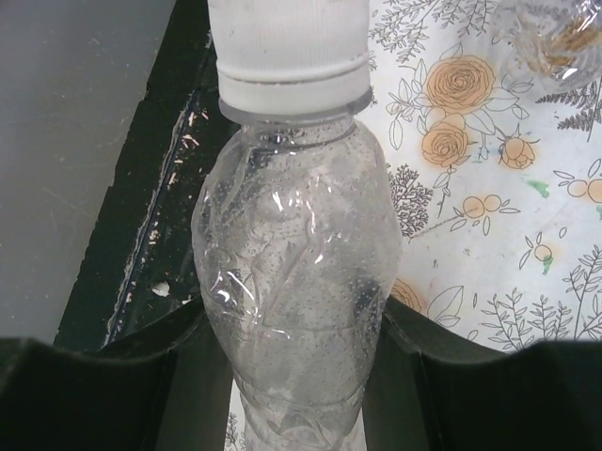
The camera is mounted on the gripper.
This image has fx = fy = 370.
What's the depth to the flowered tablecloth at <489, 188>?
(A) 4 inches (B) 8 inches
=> B
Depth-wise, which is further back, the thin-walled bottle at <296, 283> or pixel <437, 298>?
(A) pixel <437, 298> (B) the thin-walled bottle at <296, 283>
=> A
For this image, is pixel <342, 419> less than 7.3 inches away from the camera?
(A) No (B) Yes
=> B
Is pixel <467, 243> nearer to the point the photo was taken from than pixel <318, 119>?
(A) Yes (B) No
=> B
